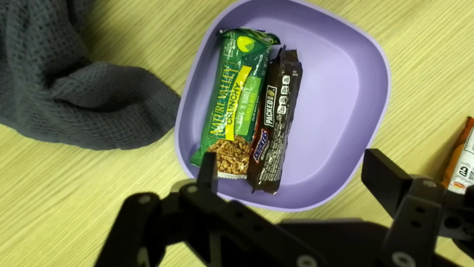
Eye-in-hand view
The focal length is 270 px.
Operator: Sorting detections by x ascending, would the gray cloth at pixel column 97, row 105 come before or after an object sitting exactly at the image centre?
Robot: before
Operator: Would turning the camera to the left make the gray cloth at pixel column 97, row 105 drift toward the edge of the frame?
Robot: no
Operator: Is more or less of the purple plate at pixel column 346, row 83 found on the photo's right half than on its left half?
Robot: more
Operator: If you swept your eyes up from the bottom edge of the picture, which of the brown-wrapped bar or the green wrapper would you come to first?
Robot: the brown-wrapped bar
